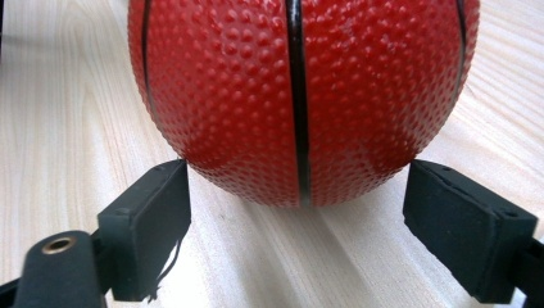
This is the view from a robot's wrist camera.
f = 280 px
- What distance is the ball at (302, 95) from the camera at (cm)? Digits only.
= 5.9
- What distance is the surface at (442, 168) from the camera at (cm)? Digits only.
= 8.5
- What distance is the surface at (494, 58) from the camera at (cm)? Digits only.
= 18.9
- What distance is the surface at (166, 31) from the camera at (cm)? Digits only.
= 7.3
